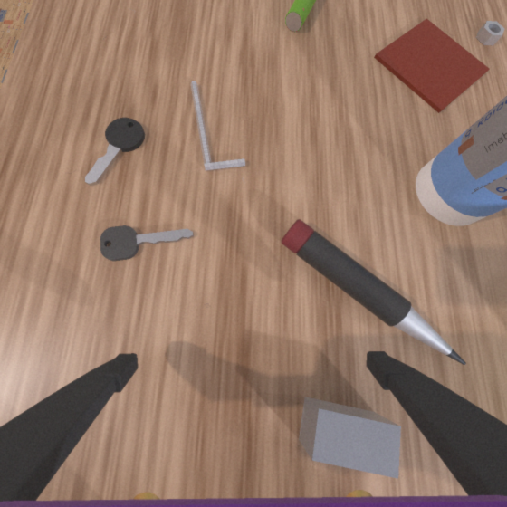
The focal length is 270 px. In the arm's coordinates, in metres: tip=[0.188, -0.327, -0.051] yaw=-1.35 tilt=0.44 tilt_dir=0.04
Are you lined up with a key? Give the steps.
Key: at (131, 241)
Where the gripper would land: (248, 355)
Error right in the picture ≈ -0.067 m
Error up in the picture ≈ 0.063 m
Picture right, in the arm's axes = (cos(yaw), sin(yaw)) = (cos(-1.35), sin(-1.35)) = (0.219, -0.976)
Picture up, in the arm's axes = (-sin(yaw), cos(yaw)) = (0.976, 0.219)
Move = error right × picture right + error up × picture up = -0.067 × (0.219, -0.976) + 0.063 × (0.976, 0.219) = (0.047, 0.079) m
Target = tip + move = (0.188, -0.327) + (0.047, 0.079) = (0.235, -0.248) m
Length of the move = √(0.047² + 0.079²) = 0.092 m
Lined up (within 0.02 m)? 0.092 ≥ 0.02, so no
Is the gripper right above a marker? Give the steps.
Marker: at (362, 285)
Where the gripper would land: (248, 355)
Error right in the picture ≈ 0.061 m
Error up in the picture ≈ 0.035 m
Picture right, in the arm's axes = (cos(yaw), sin(yaw)) = (cos(-1.35), sin(-1.35)) = (0.219, -0.976)
Picture up, in the arm's axes = (-sin(yaw), cos(yaw)) = (0.976, 0.219)
Move = error right × picture right + error up × picture up = 0.061 × (0.219, -0.976) + 0.035 × (0.976, 0.219) = (0.048, -0.052) m
Target = tip + move = (0.188, -0.327) + (0.048, -0.052) = (0.236, -0.379) m
Length of the move = √(0.048² + (-0.052)²) = 0.071 m
Lined up (within 0.02 m)? 0.071 ≥ 0.02, so no
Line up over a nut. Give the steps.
Nut: at (490, 33)
Where the gripper would land: (248, 355)
Error right in the picture ≈ 0.202 m
Error up in the picture ≈ 0.247 m
Picture right, in the arm's axes = (cos(yaw), sin(yaw)) = (cos(-1.35), sin(-1.35)) = (0.219, -0.976)
Picture up, in the arm's axes = (-sin(yaw), cos(yaw)) = (0.976, 0.219)
Move = error right × picture right + error up × picture up = 0.202 × (0.219, -0.976) + 0.247 × (0.976, 0.219) = (0.285, -0.143) m
Target = tip + move = (0.188, -0.327) + (0.285, -0.143) = (0.473, -0.470) m
Length of the move = √(0.285² + (-0.143)²) = 0.319 m
Lined up before the move (within 0.02 m)? 0.319 ≥ 0.02, so no
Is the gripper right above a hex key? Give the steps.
Hex key: at (204, 137)
Where the gripper would land: (248, 355)
Error right in the picture ≈ -0.028 m
Error up in the picture ≈ 0.135 m
Picture right, in the arm's axes = (cos(yaw), sin(yaw)) = (cos(-1.35), sin(-1.35)) = (0.219, -0.976)
Picture up, in the arm's axes = (-sin(yaw), cos(yaw)) = (0.976, 0.219)
Move = error right × picture right + error up × picture up = -0.028 × (0.219, -0.976) + 0.135 × (0.976, 0.219) = (0.126, 0.057) m
Target = tip + move = (0.188, -0.327) + (0.126, 0.057) = (0.314, -0.270) m
Length of the move = √(0.126² + 0.057²) = 0.138 m
Lined up (within 0.02 m)? 0.138 ≥ 0.02, so no
